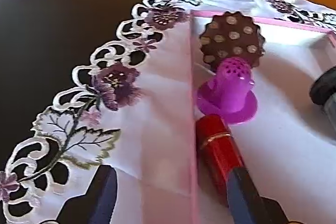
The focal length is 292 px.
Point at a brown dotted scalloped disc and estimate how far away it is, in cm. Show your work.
Position in the image: (230, 44)
Edges: (200, 44), (263, 37)
Size in pixels = √((263 − 200)² + (44 − 37)²) = 63 px
Real size ≈ 6.1 cm
Distance from the camera = focal length × real size ÷ size in pixels = 292 × 6.1 ÷ 63 = 28.3 cm
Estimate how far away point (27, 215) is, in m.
0.173
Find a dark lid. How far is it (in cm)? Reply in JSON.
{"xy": [332, 81], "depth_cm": 22.9}
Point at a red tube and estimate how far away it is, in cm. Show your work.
Position in the image: (221, 154)
Edges: (204, 163), (238, 148)
Size in pixels = √((238 − 204)² + (163 − 148)²) = 37 px
Real size ≈ 2.6 cm
Distance from the camera = focal length × real size ÷ size in pixels = 292 × 2.6 ÷ 37 = 20.5 cm
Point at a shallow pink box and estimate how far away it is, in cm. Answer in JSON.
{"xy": [267, 22], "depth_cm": 32.9}
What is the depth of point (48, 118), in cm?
23.7
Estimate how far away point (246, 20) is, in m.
0.265
